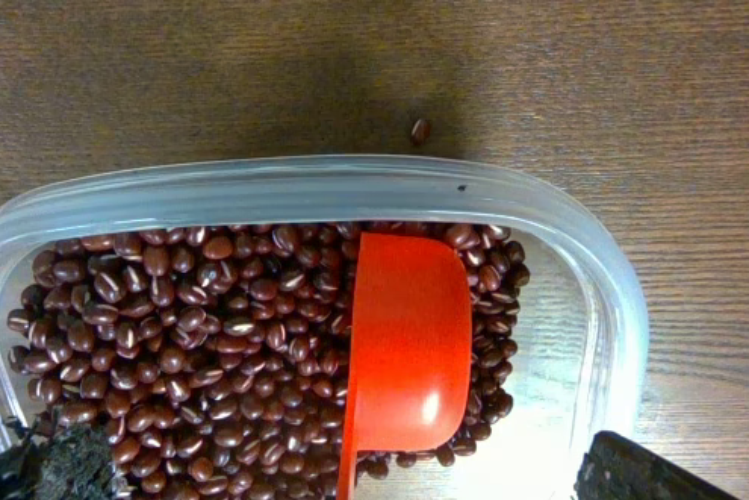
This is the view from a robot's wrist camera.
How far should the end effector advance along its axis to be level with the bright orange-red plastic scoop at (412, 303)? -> 1.2 inches
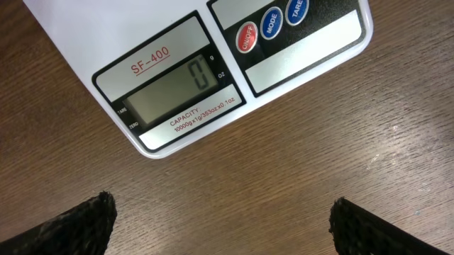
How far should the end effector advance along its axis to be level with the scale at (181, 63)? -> 2.2 inches
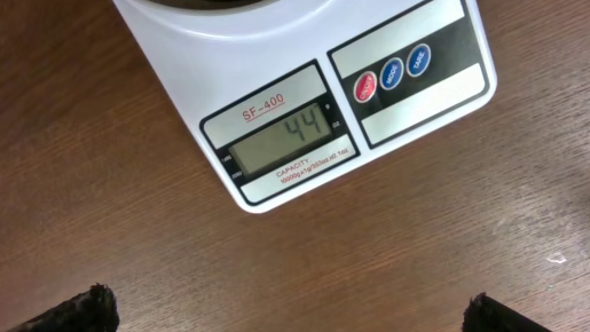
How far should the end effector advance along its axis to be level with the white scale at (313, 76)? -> 4.7 inches
